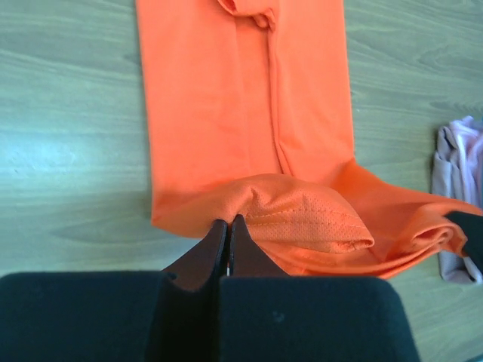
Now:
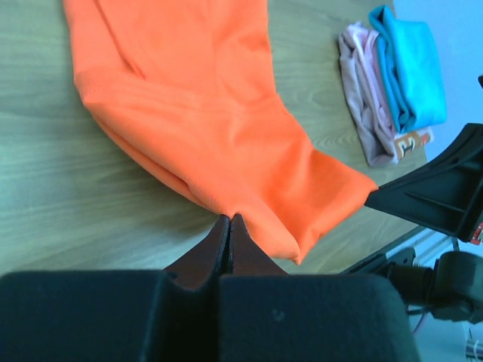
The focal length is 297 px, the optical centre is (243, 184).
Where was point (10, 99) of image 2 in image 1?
[82, 225]
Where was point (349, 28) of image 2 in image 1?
[455, 124]
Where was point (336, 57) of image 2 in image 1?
[430, 152]
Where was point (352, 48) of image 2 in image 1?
[453, 148]
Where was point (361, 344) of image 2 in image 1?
on the gripper
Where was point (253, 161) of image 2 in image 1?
hidden
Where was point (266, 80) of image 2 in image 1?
hidden
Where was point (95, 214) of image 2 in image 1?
hidden
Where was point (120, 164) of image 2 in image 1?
hidden
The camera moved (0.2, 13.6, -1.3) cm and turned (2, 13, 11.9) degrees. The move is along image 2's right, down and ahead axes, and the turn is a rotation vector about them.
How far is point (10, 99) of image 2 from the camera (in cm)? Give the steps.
Same point in image 1: (82, 225)
Lens distortion: small
Corrected for the turn = (82, 225) rotated by (-2, -13, -11.9) degrees = (-4, 289)
Parallax in y = 289 - 99 = 190 px
Pixels from centre = 289 - 184 = 105 px
Depth = (focal length × move down - pixels from centre × move ahead) / parallax = (297 × 13.6 - 105 × (-1.3)) / 190 = (4039.2 - (-136.5)) / 190 = 4175.7 / 190 = 22.0 cm
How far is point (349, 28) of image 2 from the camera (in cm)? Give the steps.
Same point in image 1: (455, 124)
Lens distortion: small
Corrected for the turn = (455, 124) rotated by (-2, -13, -11.9) degrees = (352, 110)
Parallax in y = 110 - 28 = 82 px
Pixels from centre = 110 - 184 = -74 px
Depth = (focal length × move down - pixels from centre × move ahead) / parallax = (297 × 13.6 - (-74) × (-1.3)) / 82 = (4039.2 - 96.2) / 82 = 3943 / 82 = 48.1 cm
